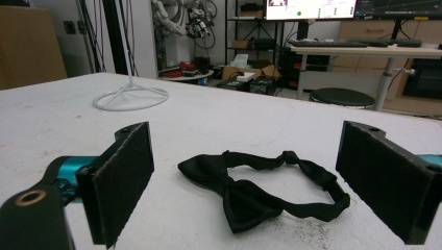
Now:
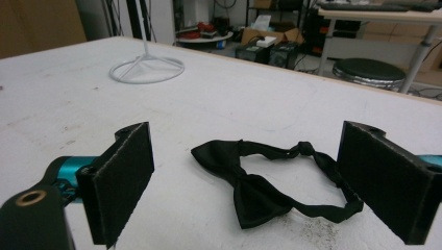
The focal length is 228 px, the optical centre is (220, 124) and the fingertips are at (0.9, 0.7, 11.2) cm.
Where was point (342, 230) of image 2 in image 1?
[333, 229]
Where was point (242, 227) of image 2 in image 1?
[233, 232]
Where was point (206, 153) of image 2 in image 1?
[193, 166]
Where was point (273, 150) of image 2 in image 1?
[259, 159]
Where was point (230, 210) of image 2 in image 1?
[221, 219]
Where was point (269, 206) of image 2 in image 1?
[259, 209]
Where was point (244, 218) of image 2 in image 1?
[235, 222]
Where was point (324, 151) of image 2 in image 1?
[308, 159]
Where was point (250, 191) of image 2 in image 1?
[238, 196]
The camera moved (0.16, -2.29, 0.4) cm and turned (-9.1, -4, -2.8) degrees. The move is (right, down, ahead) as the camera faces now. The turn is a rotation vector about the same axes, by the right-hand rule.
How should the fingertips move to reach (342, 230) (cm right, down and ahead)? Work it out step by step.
In image 1: (333, 229)
Lens distortion: small
Corrected for the turn = (333, 229) rotated by (9.1, 4, 2.8) degrees = (342, 196)
Parallax in y = 196 - 230 = -34 px
Pixels from centre = 196 - 124 = 72 px
Depth = (focal length * move down - pixels from centre * move ahead) / parallax = (228 * (-2.29) - 72 * 0.4) / (-34) = (-522.12 - 28.8) / (-34) = -550.92 / (-34) = 16.2 cm
Right of the camera: about 8.8 cm
Down from the camera: about 7.7 cm
Offset = (right, down, depth) - fingertips = (8.8, 7.7, 16.2) - (0.9, 0.7, 11.2) = (7.9, 7.0, 5.0) cm
Would the fingertips close on that exact spot? no
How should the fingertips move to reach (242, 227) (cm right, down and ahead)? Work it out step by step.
In image 1: (233, 232)
Lens distortion: small
Corrected for the turn = (233, 232) rotated by (9.1, 4, 2.8) degrees = (244, 192)
Parallax in y = 192 - 227 = -35 px
Pixels from centre = 192 - 124 = 68 px
Depth = (focal length * move down - pixels from centre * move ahead) / parallax = (228 * (-2.29) - 68 * 0.4) / (-35) = (-522.12 - 27.2) / (-35) = -549.32 / (-35) = 15.7 cm
Right of the camera = (x - centre x) * depth / focal length = (242 - 220) * 15.7 / 228 = 1.5 cm
Down from the camera = (y - centre y) * depth / focal length = (227 - 124) * 15.7 / 228 = 7.1 cm
Offset = (right, down, depth) - fingertips = (1.5, 7.1, 15.7) - (0.9, 0.7, 11.2) = (0.6, 6.4, 4.5) cm
Would the fingertips close on that exact spot? no
